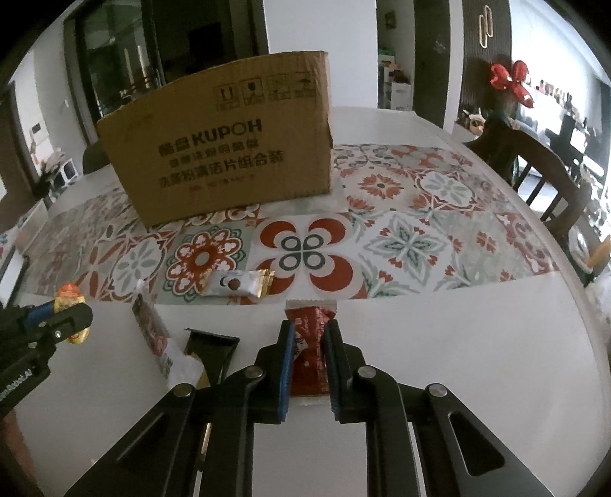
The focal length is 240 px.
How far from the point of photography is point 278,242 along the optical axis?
205 mm

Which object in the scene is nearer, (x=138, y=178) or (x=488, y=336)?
(x=488, y=336)

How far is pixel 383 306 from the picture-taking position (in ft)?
0.510

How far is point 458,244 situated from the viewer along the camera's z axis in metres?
0.187

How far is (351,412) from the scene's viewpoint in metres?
0.062

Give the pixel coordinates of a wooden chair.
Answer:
(535, 164)

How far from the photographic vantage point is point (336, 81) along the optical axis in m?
1.031

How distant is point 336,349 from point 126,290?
0.211 m

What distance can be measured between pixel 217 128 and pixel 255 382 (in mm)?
196

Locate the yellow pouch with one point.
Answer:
(69,293)

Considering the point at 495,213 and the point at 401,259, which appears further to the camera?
the point at 495,213

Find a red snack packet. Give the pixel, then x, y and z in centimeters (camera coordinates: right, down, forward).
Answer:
(309,356), at (0.0, 4.3, 10.4)

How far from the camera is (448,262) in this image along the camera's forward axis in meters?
0.175

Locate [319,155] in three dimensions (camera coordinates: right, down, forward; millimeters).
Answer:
(10, -102, 205)

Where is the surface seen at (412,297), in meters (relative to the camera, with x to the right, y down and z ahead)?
(0.074, 0.024, 0.157)

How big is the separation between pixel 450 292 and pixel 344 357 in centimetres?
11.9

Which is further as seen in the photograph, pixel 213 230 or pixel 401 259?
pixel 213 230

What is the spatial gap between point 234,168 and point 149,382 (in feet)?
0.650

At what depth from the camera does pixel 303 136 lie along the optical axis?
0.620ft

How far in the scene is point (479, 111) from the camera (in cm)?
150.4
